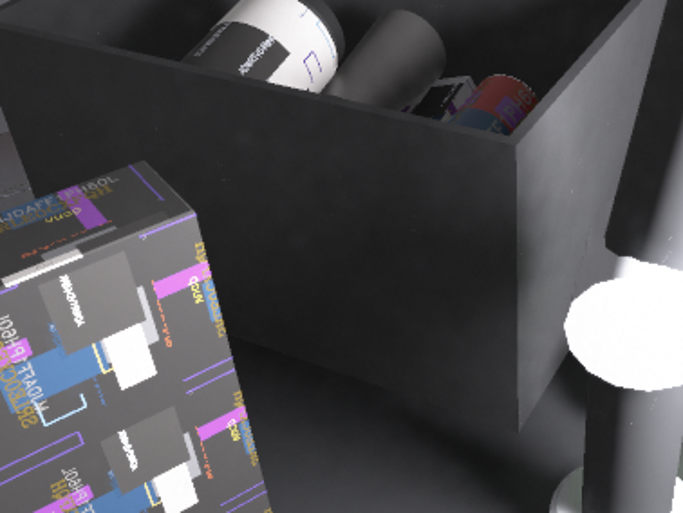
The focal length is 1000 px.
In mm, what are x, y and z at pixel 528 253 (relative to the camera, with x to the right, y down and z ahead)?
(109, -2, 574)

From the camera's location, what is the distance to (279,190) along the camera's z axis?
63.8cm

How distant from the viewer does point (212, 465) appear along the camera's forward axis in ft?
1.597

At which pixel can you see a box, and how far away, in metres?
(8, 481), 0.429 metres

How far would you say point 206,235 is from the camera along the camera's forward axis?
70.5 cm

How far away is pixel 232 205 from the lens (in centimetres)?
67.1

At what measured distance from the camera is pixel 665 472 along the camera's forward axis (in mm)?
493

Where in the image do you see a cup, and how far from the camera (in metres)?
(391, 62), 0.770 metres

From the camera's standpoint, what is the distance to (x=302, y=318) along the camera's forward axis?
70.1cm

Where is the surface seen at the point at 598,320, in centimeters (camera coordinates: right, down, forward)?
(11.1, 2.8, 42.3)

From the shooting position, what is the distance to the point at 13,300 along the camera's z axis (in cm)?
39.0

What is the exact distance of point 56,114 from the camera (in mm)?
718

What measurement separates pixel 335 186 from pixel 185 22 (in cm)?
33.2
